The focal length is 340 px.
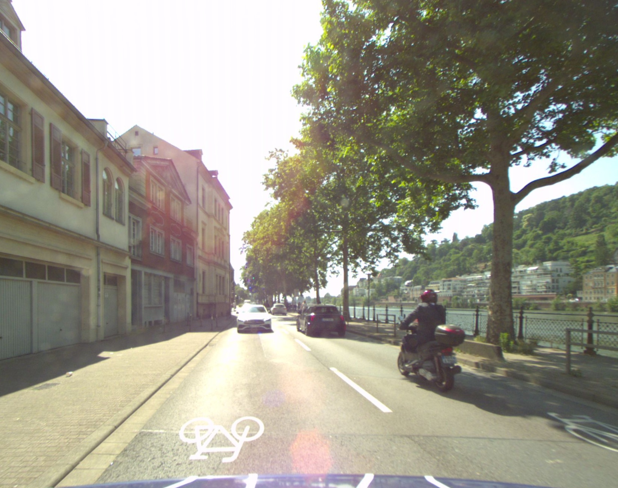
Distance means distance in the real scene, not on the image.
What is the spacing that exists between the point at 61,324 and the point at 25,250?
9.97 ft

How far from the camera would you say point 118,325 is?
1431 centimetres

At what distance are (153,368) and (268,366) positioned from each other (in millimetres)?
2908

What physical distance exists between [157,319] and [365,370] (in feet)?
53.2

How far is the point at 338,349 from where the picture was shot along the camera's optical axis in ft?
38.1

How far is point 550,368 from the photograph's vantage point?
8.74 metres

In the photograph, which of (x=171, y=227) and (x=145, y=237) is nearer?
(x=145, y=237)

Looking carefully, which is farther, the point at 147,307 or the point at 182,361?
the point at 147,307

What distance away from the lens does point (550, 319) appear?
11713mm

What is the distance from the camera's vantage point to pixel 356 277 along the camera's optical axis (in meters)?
38.9

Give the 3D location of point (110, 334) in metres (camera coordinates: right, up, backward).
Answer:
(-8.79, -3.88, -13.54)

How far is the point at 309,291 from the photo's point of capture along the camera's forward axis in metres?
63.2

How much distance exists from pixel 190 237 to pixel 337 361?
2171 centimetres

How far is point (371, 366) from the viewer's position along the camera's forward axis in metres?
8.82

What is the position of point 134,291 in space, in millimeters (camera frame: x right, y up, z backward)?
(-9796, -2570, -17733)

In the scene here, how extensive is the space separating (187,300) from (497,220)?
22.3 metres

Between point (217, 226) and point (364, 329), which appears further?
point (217, 226)

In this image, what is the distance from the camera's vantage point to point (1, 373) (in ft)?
21.2

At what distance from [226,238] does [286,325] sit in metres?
20.4

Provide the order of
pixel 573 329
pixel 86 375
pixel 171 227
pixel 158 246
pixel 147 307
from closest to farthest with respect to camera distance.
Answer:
pixel 86 375 → pixel 573 329 → pixel 147 307 → pixel 158 246 → pixel 171 227

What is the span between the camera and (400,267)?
96.1 ft

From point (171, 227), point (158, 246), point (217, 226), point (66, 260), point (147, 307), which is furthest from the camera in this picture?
point (217, 226)

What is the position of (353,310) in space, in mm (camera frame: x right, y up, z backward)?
(3975, -6339, -32821)
